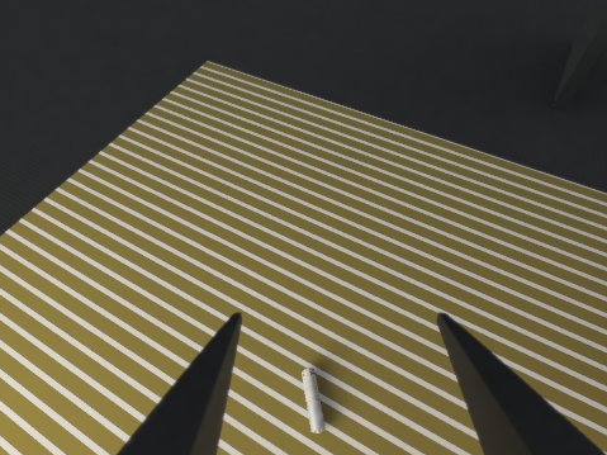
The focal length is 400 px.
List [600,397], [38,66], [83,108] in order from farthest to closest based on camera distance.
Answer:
1. [38,66]
2. [83,108]
3. [600,397]

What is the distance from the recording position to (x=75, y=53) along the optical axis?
6.096 ft

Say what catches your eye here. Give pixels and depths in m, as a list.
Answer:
- battery (313, 401): 0.294 m

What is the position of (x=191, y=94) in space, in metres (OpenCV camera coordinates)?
(-0.148, -0.176, 0.527)

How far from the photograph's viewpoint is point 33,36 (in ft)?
6.429

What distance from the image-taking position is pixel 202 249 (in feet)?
1.268

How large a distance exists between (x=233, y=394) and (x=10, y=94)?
1955 mm

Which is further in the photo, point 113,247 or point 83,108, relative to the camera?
point 83,108

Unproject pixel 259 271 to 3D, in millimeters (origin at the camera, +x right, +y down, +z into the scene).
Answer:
(-42, 41, 370)

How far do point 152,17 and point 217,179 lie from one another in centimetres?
200.7

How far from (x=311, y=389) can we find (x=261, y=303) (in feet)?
0.288

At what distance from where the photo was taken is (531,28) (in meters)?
1.870

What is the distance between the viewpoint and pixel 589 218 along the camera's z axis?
39.4cm

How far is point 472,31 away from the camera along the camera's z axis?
73.69 inches

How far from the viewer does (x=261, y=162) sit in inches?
17.77

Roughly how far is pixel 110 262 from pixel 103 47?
74.84 inches

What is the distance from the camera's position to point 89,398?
0.309 meters

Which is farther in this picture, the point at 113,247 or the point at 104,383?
the point at 113,247
